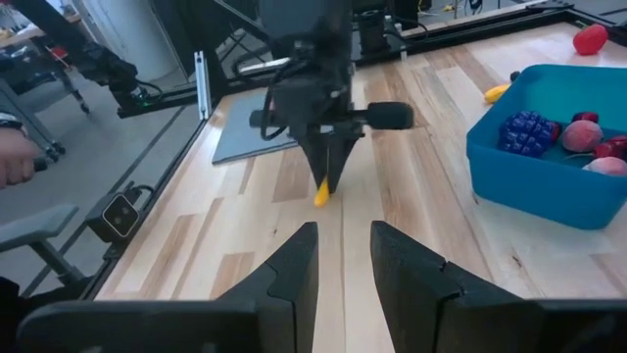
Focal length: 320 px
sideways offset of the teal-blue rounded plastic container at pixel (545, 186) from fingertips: 18.4 cm to the right
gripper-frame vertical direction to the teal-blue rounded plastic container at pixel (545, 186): down
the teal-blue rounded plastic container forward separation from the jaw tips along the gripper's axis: 15.0 cm
